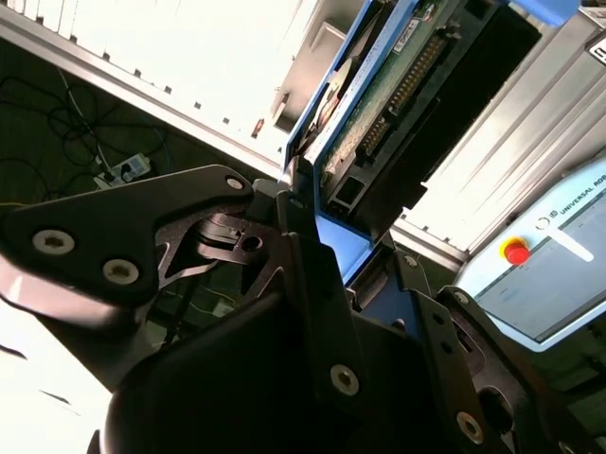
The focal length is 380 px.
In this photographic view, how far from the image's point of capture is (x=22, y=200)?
1485mm

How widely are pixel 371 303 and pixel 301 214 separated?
39 millimetres

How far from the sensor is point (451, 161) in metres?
0.491

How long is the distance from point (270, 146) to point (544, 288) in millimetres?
456

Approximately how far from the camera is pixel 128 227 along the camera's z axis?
7.7 centimetres

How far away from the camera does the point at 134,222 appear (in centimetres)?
7.9

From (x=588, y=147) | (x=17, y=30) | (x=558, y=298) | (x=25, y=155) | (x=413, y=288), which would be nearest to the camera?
(x=413, y=288)

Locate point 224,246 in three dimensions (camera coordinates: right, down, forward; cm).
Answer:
(-2.2, 0.6, 10.9)

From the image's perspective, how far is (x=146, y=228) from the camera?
0.261 ft

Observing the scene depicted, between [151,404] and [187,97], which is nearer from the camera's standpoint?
[151,404]

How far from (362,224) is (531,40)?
0.074 metres

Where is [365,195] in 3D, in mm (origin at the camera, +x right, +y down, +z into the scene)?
(22, -10, 131)

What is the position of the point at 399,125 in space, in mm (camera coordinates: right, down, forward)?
(31, -32, 120)

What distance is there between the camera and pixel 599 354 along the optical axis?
178.7cm

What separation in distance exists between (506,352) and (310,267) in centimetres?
6.3

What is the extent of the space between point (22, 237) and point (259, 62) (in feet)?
1.386

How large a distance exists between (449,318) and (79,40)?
51.2 centimetres

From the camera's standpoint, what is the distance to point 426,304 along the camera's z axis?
103mm

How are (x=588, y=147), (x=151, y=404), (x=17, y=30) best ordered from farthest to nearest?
(x=588, y=147) > (x=17, y=30) > (x=151, y=404)

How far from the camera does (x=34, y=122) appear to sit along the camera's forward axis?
4.378 ft

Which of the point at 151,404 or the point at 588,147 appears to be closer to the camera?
the point at 151,404

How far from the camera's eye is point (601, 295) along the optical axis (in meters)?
0.559
